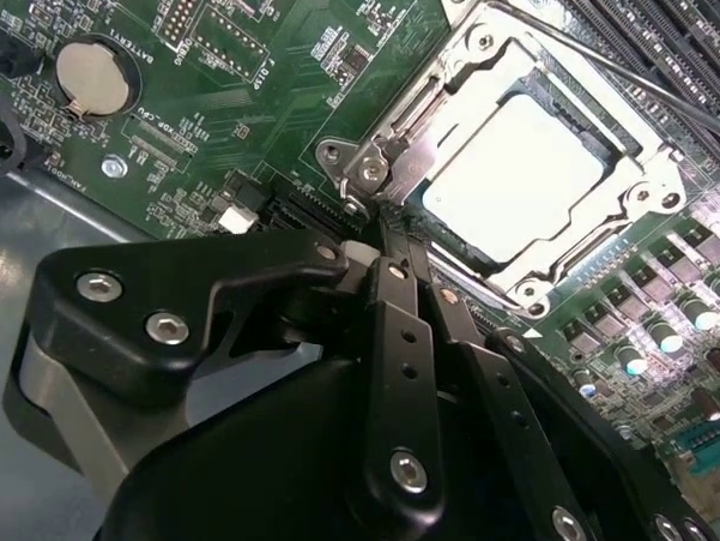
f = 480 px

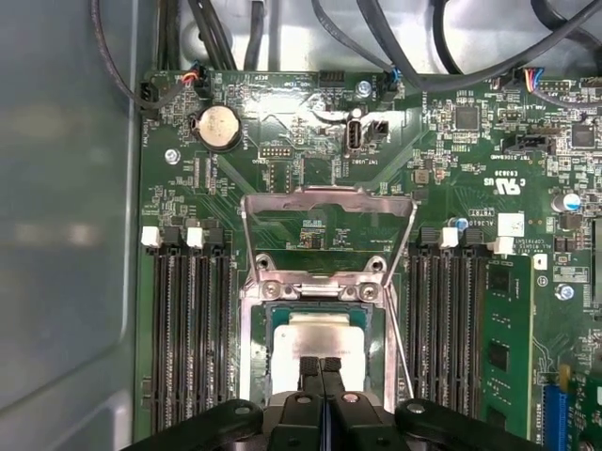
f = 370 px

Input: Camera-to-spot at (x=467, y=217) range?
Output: It's about 7.2 inches away.
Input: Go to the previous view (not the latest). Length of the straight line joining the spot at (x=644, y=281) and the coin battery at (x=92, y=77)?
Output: I'd say 7.3 inches.
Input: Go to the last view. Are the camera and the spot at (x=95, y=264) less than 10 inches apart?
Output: yes
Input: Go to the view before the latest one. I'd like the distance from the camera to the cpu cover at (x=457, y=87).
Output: 5.1 inches.
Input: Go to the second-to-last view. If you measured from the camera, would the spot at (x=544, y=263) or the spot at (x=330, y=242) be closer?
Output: the spot at (x=330, y=242)
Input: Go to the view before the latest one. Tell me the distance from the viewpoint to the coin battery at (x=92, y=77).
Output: That's 5.1 inches.
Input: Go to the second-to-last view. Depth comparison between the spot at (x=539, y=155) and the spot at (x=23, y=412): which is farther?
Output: The spot at (x=539, y=155) is further away.
